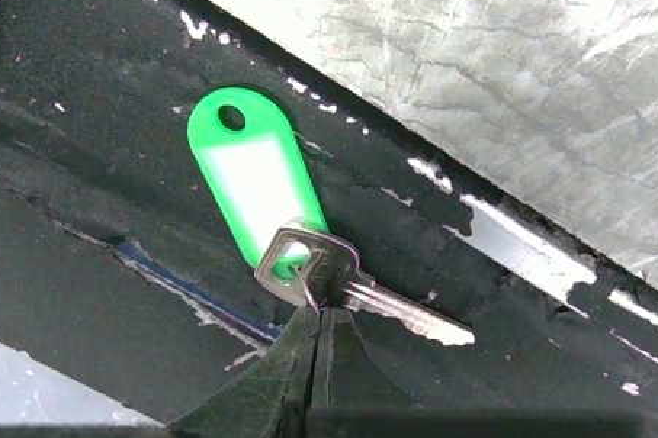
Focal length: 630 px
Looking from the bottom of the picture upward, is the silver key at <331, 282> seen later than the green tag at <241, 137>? no
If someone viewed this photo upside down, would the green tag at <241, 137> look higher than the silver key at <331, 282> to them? no
